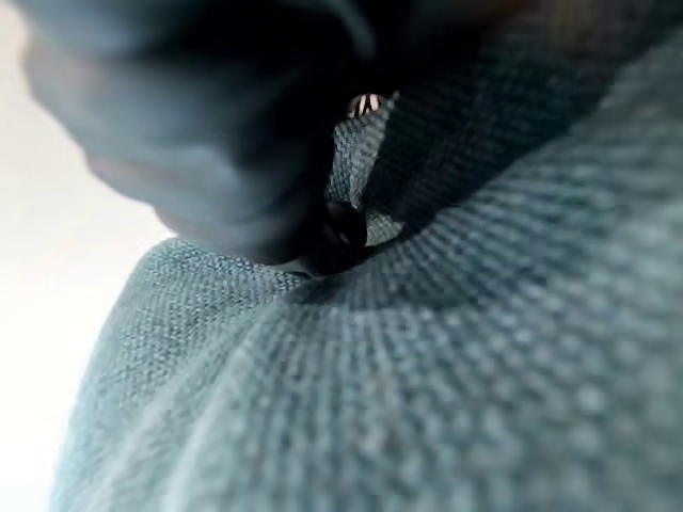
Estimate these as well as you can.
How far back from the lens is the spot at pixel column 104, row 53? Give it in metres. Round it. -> 0.04 metres
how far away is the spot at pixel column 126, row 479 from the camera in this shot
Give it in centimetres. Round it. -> 6 centimetres
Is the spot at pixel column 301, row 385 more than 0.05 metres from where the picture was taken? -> Yes
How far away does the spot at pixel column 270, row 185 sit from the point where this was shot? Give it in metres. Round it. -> 0.06 metres
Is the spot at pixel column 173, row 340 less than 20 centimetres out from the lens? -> Yes
